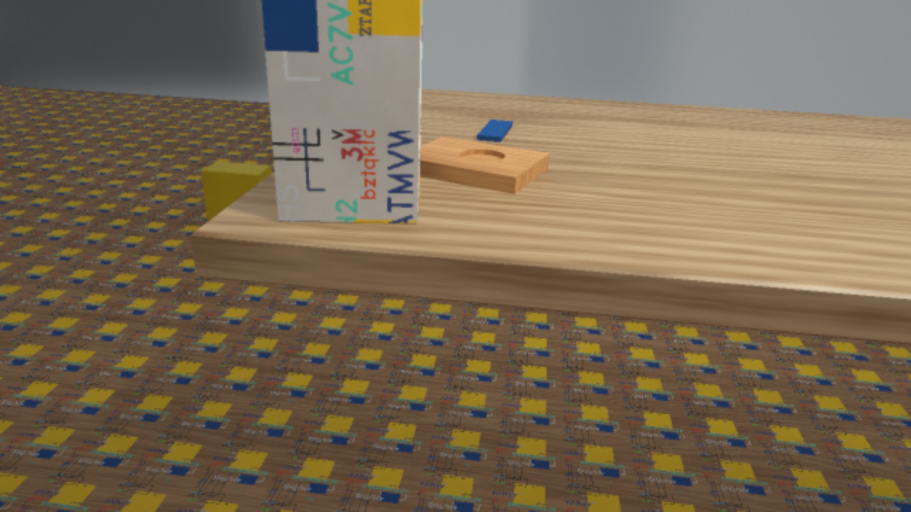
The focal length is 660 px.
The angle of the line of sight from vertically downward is 66 deg.
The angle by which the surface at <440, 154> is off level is 0 deg.
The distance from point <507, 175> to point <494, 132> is 16cm.
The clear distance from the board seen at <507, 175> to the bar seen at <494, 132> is 5cm.
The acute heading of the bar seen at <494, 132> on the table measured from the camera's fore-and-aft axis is 13 deg.
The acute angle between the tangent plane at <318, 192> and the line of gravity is 0 deg.
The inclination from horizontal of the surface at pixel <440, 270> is 90 deg.
